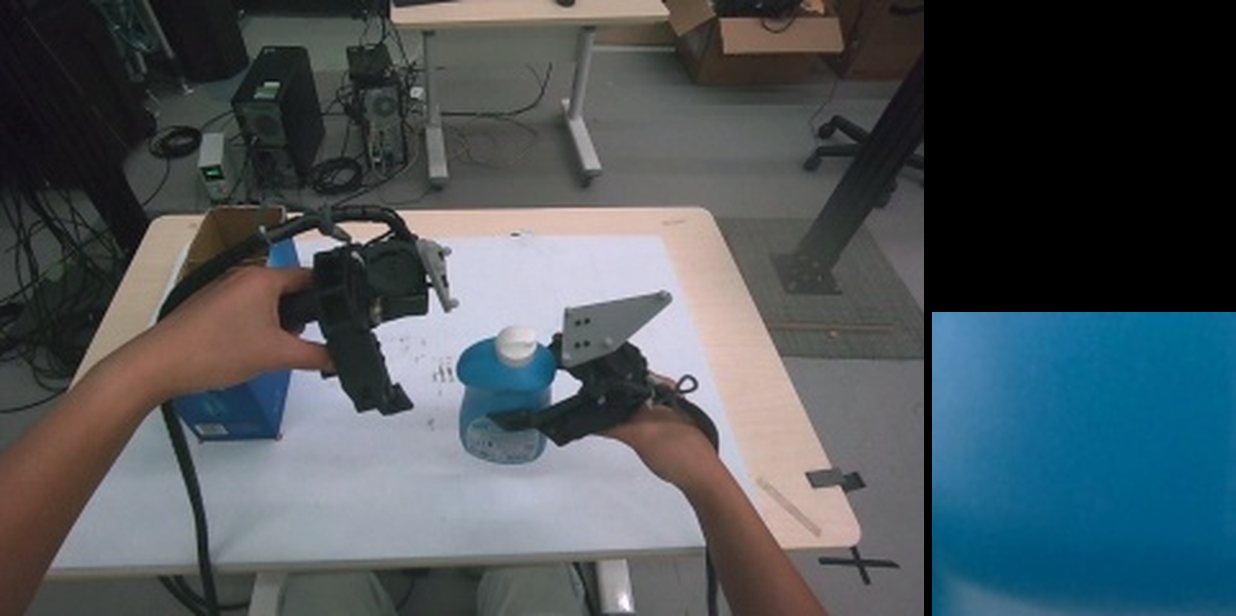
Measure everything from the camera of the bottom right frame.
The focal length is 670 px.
- distance from camera to point (1046, 399): 4.2 cm
- 3D distance between the bottle located at (1173, 399) and point (1117, 562): 1.2 cm
- point (1046, 411) → point (1010, 611) length: 1.7 cm
- the bottle located at (1173, 399) range from camera: 4.2 cm
- depth at point (1046, 411): 4.2 cm
- measured depth of point (970, 442): 4.2 cm
